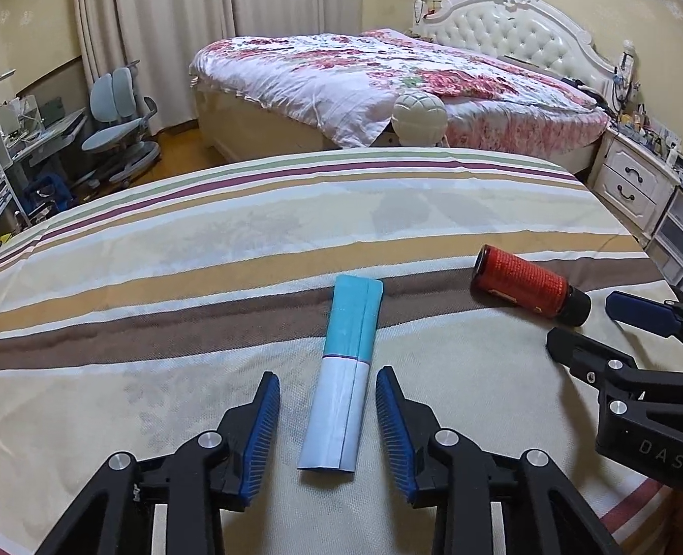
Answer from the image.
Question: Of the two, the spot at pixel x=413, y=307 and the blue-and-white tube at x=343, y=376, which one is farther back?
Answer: the spot at pixel x=413, y=307

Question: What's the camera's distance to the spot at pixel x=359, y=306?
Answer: 14 centimeters

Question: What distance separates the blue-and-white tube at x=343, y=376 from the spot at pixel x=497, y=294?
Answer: 9 centimeters

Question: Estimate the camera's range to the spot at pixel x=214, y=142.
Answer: 172 centimeters

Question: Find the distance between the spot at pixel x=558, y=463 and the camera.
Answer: 9 centimeters

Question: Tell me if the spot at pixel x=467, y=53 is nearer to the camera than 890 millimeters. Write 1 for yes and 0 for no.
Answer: 0

